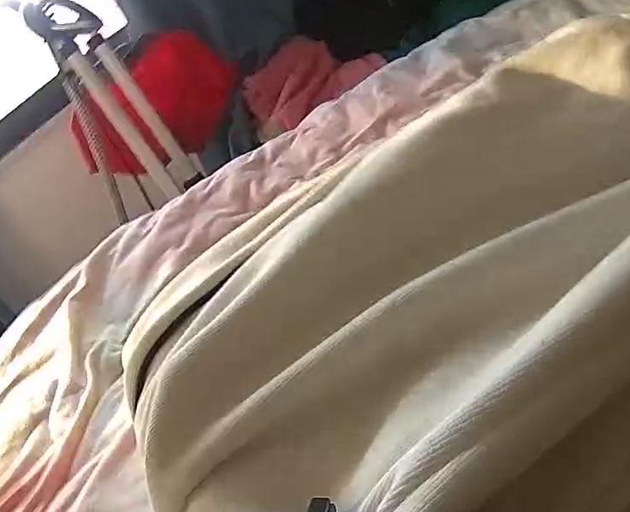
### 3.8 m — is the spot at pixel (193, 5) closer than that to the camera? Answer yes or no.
yes

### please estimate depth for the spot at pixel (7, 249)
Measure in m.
About 1.714 m from the camera.

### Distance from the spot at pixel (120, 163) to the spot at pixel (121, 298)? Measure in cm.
Best guess: 91.3 cm.

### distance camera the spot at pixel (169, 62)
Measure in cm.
It's 136.9 cm away.

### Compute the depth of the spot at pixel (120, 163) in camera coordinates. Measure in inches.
Close to 56.2 in.

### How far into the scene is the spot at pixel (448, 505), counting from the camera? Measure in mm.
About 110 mm.

